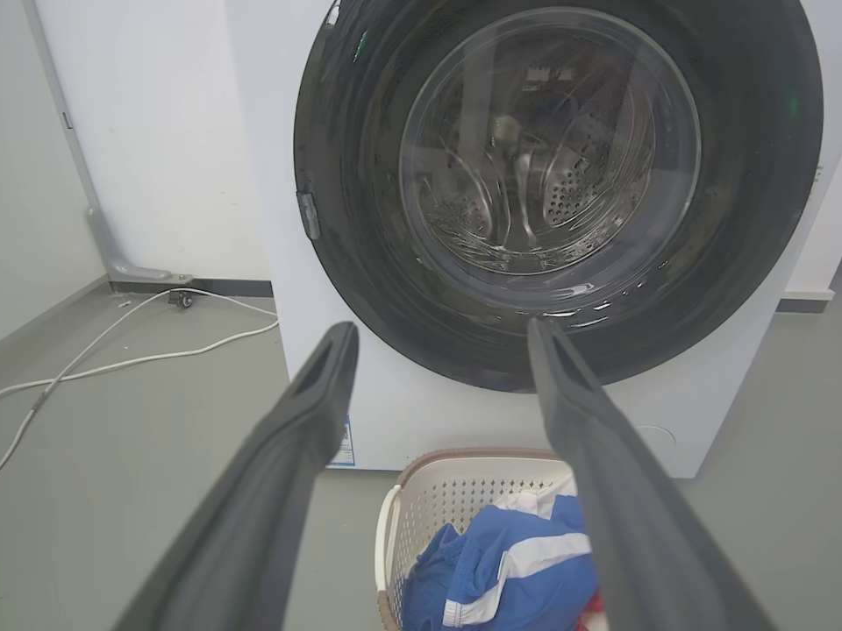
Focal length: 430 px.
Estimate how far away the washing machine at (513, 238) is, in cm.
47.9
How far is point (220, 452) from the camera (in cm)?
72.2
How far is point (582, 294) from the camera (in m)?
0.517
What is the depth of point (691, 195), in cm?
44.0
